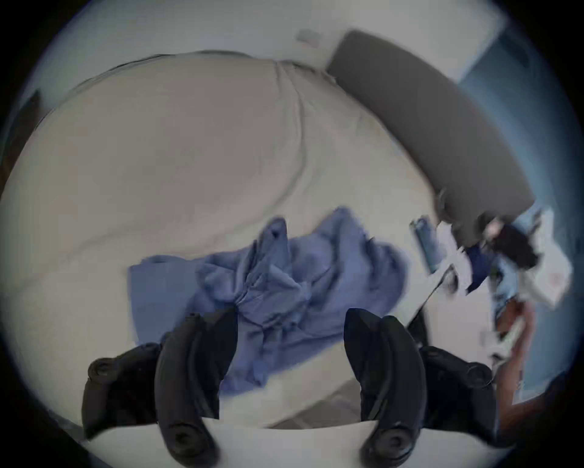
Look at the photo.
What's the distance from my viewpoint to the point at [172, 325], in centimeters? 13.8 centimeters
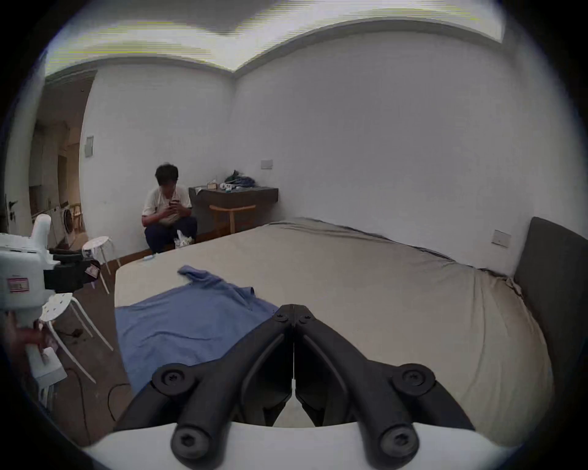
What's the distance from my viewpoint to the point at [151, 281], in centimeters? 54.5 centimeters
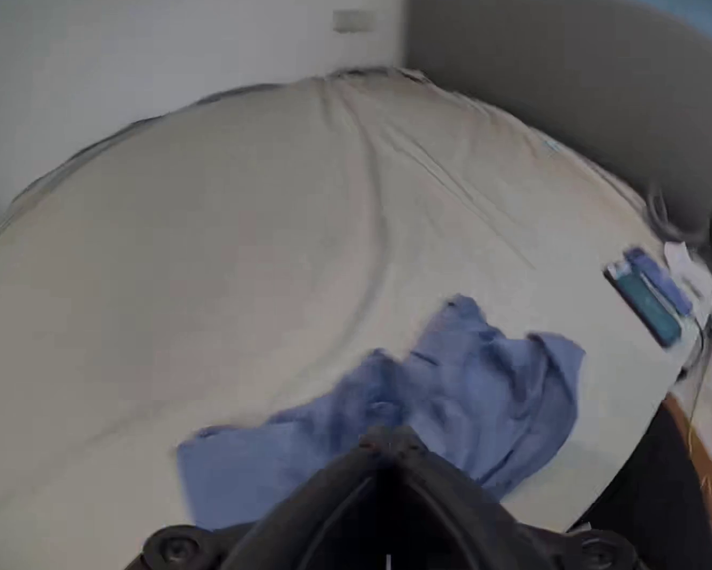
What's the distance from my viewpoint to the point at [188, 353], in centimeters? 30.4 centimeters
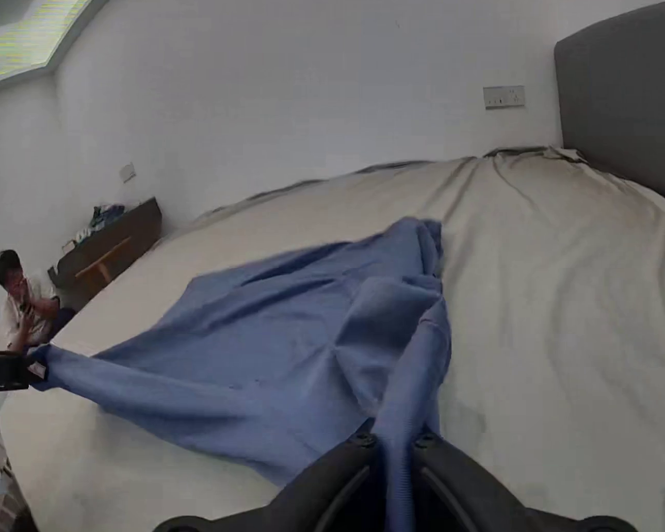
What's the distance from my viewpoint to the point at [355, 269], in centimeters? 38.3 centimeters
